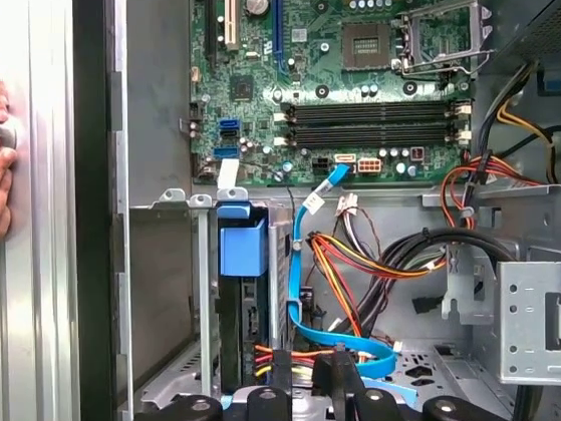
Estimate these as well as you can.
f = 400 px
lens-to-point (133, 3) distance - 278 mm
depth of point (141, 400) - 224 mm
point (344, 9) camera depth - 345 mm
